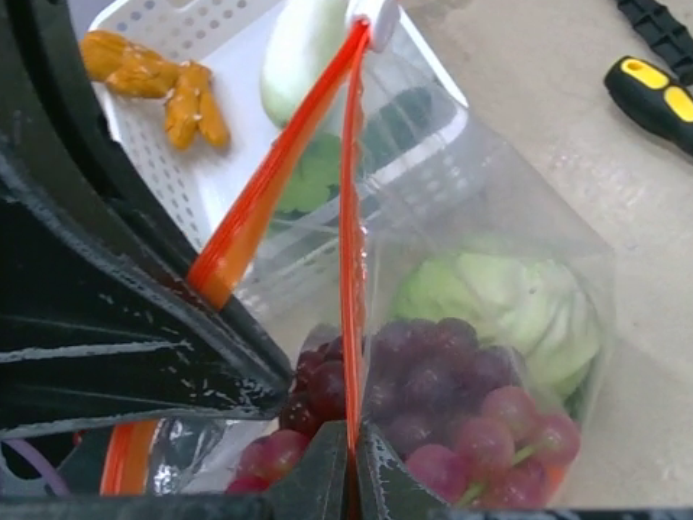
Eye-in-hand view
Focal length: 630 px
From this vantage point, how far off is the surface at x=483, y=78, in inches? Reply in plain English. 17.0 inches or so.
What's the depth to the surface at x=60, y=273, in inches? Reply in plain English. 5.3 inches or so.
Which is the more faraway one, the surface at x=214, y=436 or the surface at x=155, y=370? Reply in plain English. The farther one is the surface at x=214, y=436.
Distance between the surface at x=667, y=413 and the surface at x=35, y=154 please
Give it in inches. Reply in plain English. I get 12.0 inches.
